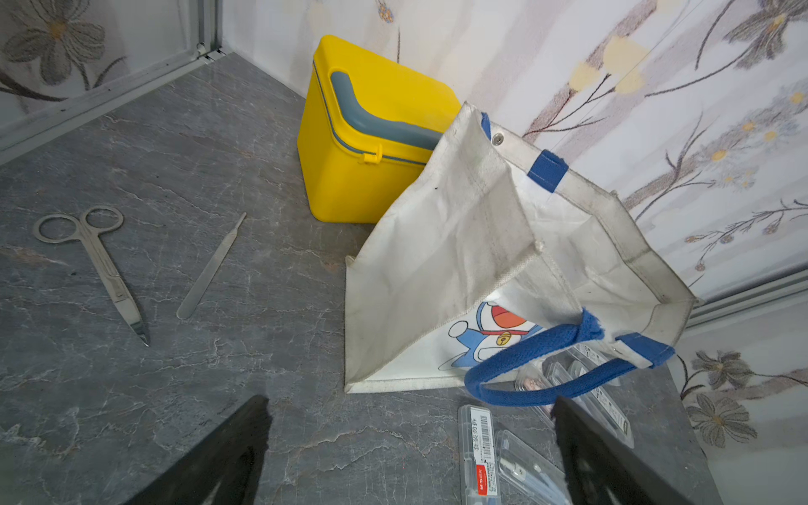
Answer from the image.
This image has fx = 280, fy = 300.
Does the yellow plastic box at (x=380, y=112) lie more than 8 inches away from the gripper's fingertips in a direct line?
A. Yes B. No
A. Yes
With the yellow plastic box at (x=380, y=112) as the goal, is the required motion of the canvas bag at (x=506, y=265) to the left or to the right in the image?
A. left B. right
A. left
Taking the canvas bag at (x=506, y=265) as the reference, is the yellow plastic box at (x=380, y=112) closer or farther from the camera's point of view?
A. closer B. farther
B. farther
